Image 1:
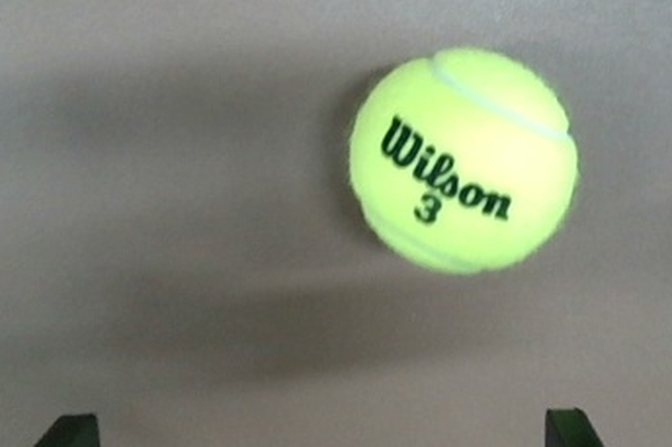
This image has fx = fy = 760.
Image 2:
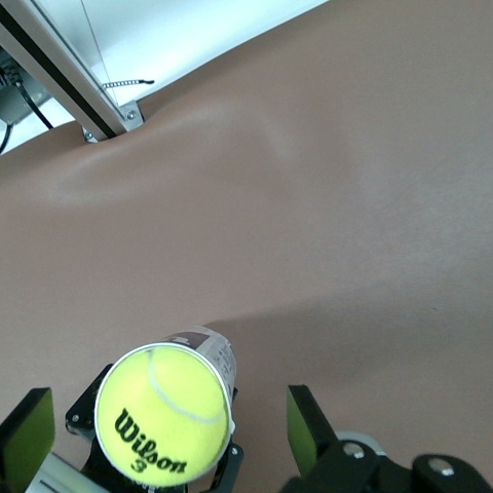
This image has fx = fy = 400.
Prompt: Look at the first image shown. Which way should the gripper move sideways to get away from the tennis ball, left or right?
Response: left

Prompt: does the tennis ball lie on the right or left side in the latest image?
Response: left

